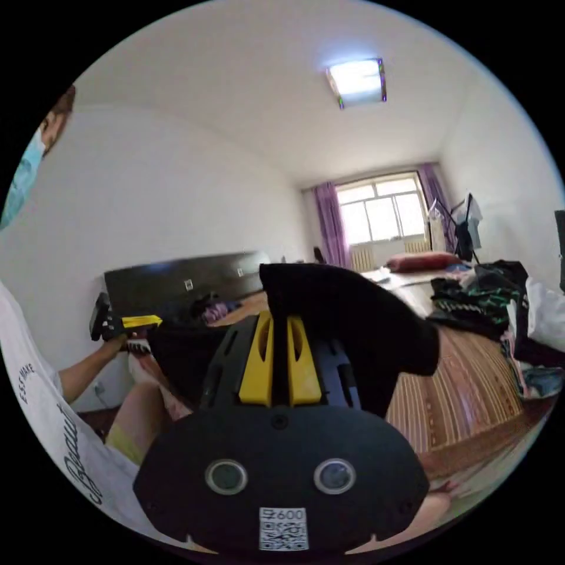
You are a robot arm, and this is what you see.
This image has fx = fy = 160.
Input: Depth to the surface at (386, 278), please.
Output: 1.54 meters.
Input: Please compare the surface at (354, 249) and the surface at (197, 195) and say which is nearer to the camera.
Output: The surface at (197, 195).
Input: From the viewpoint of this shot, is the surface at (307, 142) under 1 meter away? Reply YES or NO.
Output: NO.
Input: Find the distance between the surface at (409, 291) and the camera.
Output: 1.00 meters.
Input: How far is the surface at (305, 234) from me, looking through this camera?
Output: 5.09 meters.
Input: what depth is the surface at (355, 235) at
Output: 4.93 meters.
Input: Find the distance between the surface at (409, 291) and the surface at (354, 249).
Output: 4.43 meters.
Input: What's the 3D distance the surface at (307, 142) to the surface at (355, 235)?
Output: 3.19 meters.
